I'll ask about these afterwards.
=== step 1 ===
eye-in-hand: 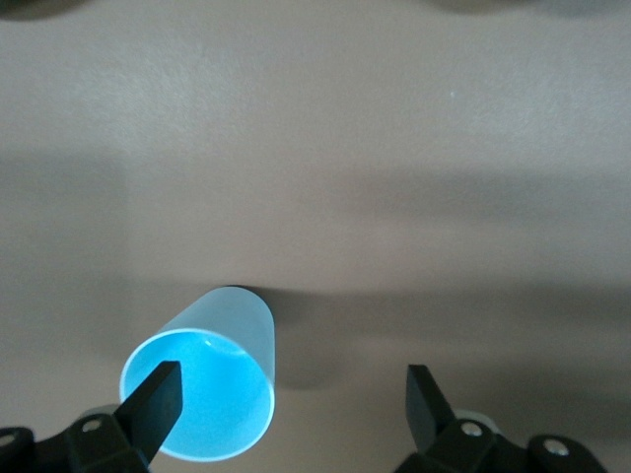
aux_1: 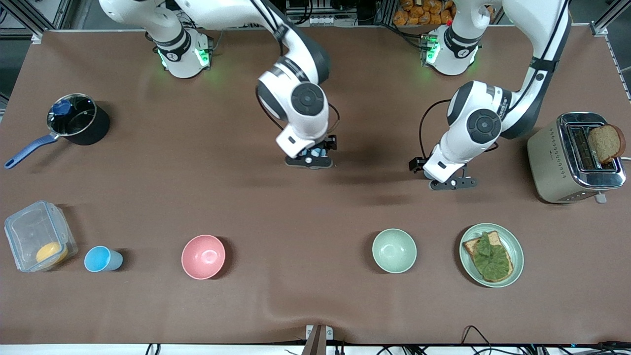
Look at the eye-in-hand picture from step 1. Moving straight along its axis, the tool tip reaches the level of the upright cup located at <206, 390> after 7 cm.
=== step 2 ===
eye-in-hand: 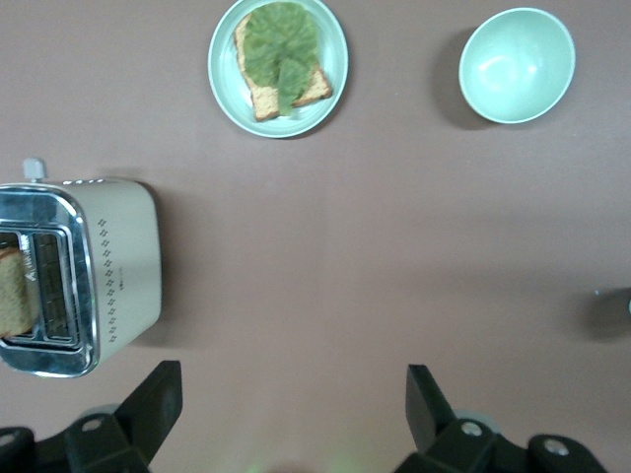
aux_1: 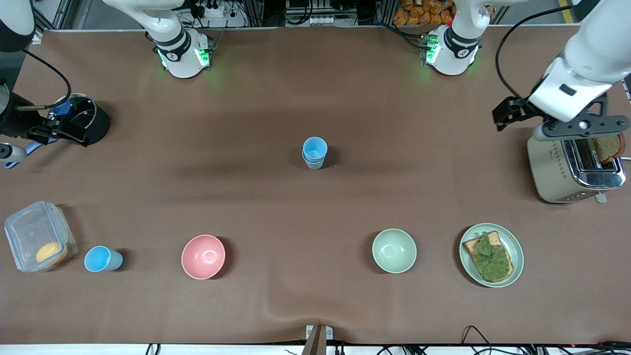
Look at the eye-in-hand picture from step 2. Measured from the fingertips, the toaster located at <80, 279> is 41 cm away.
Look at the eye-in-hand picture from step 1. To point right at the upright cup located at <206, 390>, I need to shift 6 cm to the left and 4 cm down.
